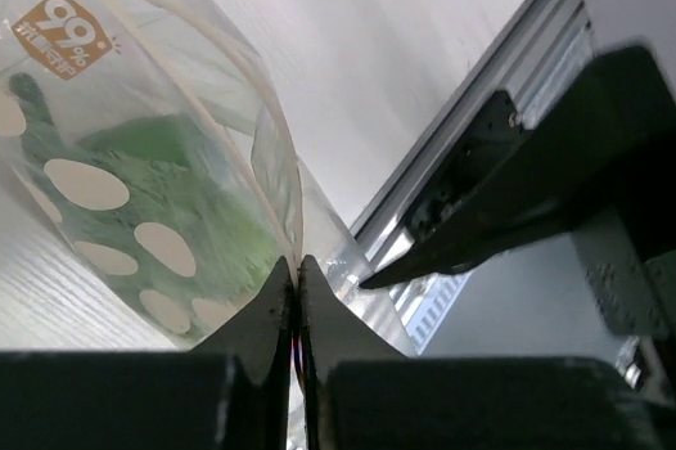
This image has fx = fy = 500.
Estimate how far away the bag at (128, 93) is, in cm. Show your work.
Physical size: about 17.5 cm
Endpoints: (19, 178), (226, 18)
Size in the image = sqrt((226 - 19)^2 + (178 - 18)^2) = 262 px
Distance from the camera = focal length * physical size / size in the image = 500 * 17.5 / 262 = 33.4 cm
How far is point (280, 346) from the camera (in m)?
0.085
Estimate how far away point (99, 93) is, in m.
0.300
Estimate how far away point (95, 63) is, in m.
0.299
